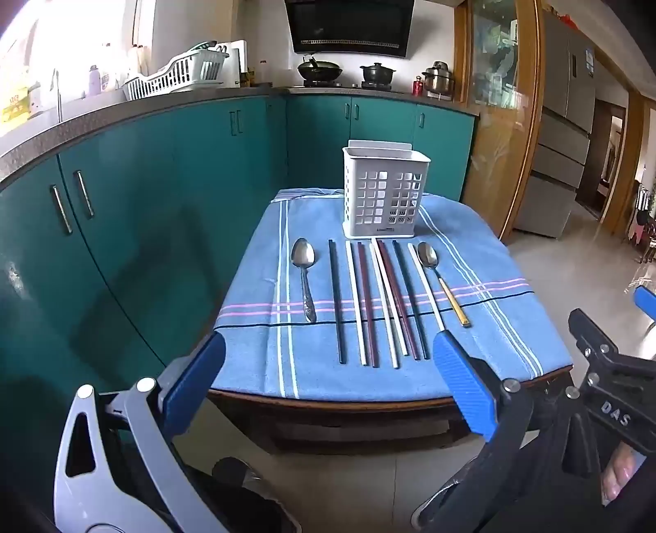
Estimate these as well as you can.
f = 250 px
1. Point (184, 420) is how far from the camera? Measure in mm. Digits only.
64
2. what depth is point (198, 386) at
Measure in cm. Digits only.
7.8
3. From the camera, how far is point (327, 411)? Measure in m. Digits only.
0.224
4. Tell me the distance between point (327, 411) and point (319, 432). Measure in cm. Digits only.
49.3
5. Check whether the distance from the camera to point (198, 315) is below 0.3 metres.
No.
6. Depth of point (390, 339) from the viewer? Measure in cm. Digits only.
28.6
